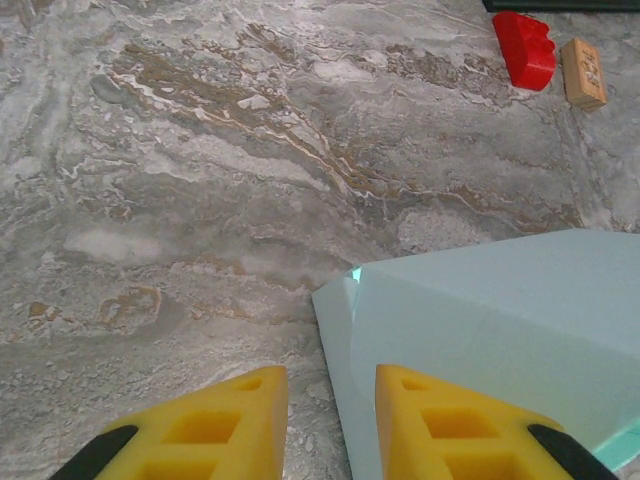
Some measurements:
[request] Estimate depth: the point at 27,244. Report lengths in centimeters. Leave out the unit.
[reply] 14.3
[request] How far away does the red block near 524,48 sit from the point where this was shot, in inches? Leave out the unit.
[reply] 11.4
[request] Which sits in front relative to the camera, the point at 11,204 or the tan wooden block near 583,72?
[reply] point at 11,204
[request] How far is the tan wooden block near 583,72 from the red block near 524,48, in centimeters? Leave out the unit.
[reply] 7.4
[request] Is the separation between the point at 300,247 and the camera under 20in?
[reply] Yes.
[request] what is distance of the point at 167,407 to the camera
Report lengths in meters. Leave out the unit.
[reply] 0.070
